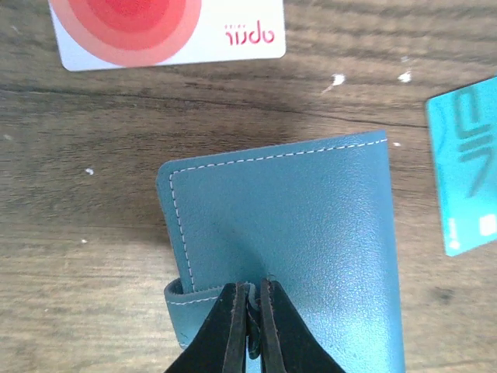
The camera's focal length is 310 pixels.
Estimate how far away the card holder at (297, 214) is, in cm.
9.9
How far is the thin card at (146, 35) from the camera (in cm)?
11.7
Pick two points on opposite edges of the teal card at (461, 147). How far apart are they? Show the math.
Actual span ≈ 8.7 cm
Opposite edges: (461, 88), (461, 252)
Span in pixels = 252 − 88 = 164 px
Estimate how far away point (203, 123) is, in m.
0.13
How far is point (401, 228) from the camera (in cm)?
15.5
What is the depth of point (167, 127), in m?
0.12
